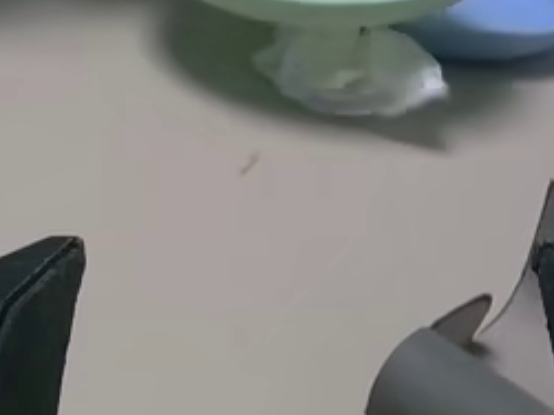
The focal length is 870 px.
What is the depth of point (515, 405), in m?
0.217
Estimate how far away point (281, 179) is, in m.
0.341
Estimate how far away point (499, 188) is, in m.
0.358
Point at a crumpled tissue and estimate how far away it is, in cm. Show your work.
Pixel: (349, 69)
Edges: (261, 71), (440, 71)
Apparent size = 440 - 261 = 179 px
Physical size: about 8.5 cm
Depth = focal length * physical size / apparent size = 870 * 8.5 / 179 = 41.3 cm
